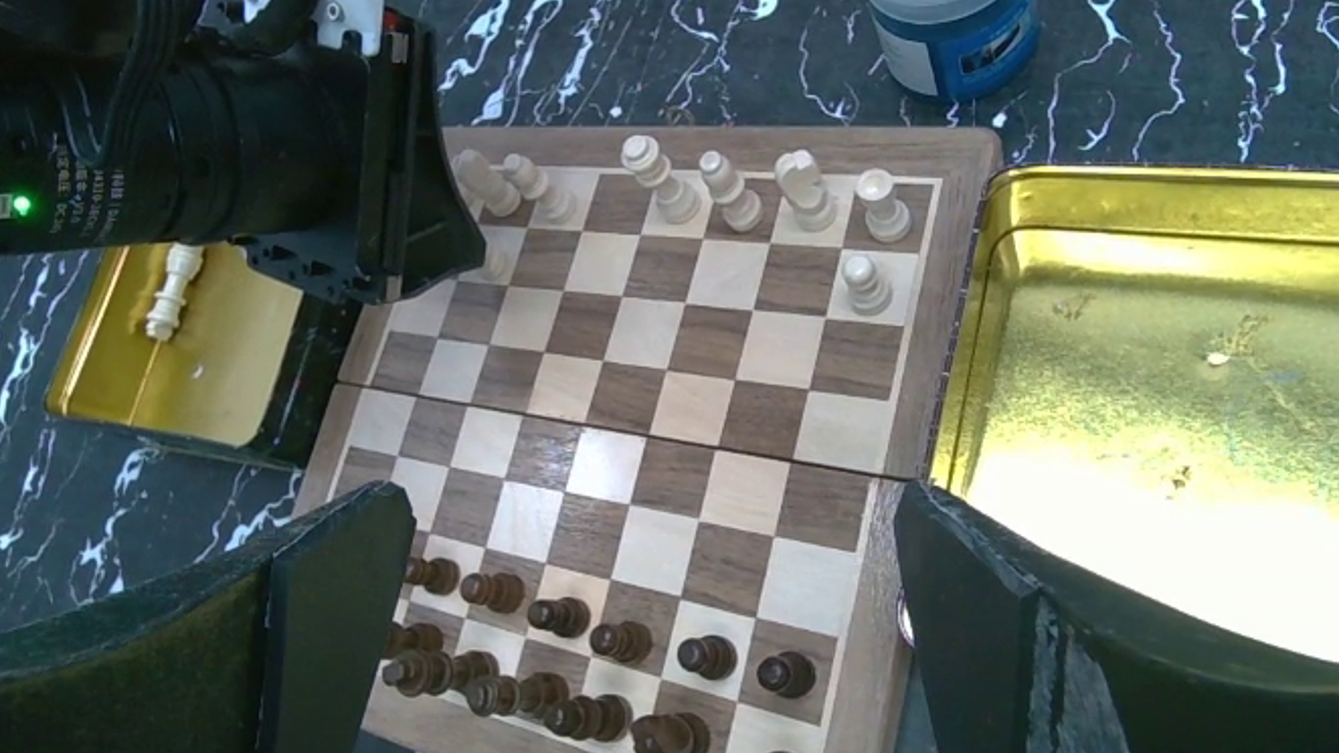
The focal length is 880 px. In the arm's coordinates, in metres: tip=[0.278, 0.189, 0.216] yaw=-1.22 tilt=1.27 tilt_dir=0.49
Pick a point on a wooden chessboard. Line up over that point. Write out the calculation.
Wooden chessboard: at (640, 415)
Spot straight below the gripper: (872, 620)
Error right in the picture ~ -0.087 m
Error up in the picture ~ 0.085 m
Picture right, in the arm's axes = (cos(yaw), sin(yaw)) = (cos(-1.22), sin(-1.22)) = (0.344, -0.939)
Picture up, in the arm's axes = (-sin(yaw), cos(yaw)) = (0.939, 0.344)
Move = error right * picture right + error up * picture up = -0.087 * (0.344, -0.939) + 0.085 * (0.939, 0.344) = (0.050, 0.111) m
Goal = tip + move = (0.278, 0.189) + (0.050, 0.111) = (0.328, 0.300) m
Length of the move = sqrt(0.050**2 + 0.111**2) = 0.122 m
Lined up before moving (within 0.02 m)? 0.122 >= 0.02, so no
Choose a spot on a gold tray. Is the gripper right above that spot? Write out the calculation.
Gold tray: at (1242, 420)
Spot straight below the gripper: (872, 620)
Error right in the picture ~ 0.126 m
Error up in the picture ~ 0.060 m
Picture right, in the arm's axes = (cos(yaw), sin(yaw)) = (cos(-1.22), sin(-1.22)) = (0.344, -0.939)
Picture up, in the arm's axes = (-sin(yaw), cos(yaw)) = (0.939, 0.344)
Move = error right * picture right + error up * picture up = 0.126 * (0.344, -0.939) + 0.060 * (0.939, 0.344) = (0.100, -0.098) m
Goal = tip + move = (0.278, 0.189) + (0.100, -0.098) = (0.378, 0.091) m
Length of the move = sqrt(0.100**2 + (-0.098)**2) = 0.140 m
Lined up (within 0.02 m)? 0.140 >= 0.02, so no
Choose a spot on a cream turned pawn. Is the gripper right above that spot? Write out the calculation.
Cream turned pawn: at (646, 162)
Spot straight below the gripper: (872, 620)
Error right in the picture ~ -0.064 m
Error up in the picture ~ 0.172 m
Picture right, in the arm's axes = (cos(yaw), sin(yaw)) = (cos(-1.22), sin(-1.22)) = (0.344, -0.939)
Picture up, in the arm's axes = (-sin(yaw), cos(yaw)) = (0.939, 0.344)
Move = error right * picture right + error up * picture up = -0.064 * (0.344, -0.939) + 0.172 * (0.939, 0.344) = (0.139, 0.119) m
Goal = tip + move = (0.278, 0.189) + (0.139, 0.119) = (0.417, 0.308) m
Length of the move = sqrt(0.139**2 + 0.119**2) = 0.183 m
Lined up (within 0.02 m)? 0.183 >= 0.02, so no
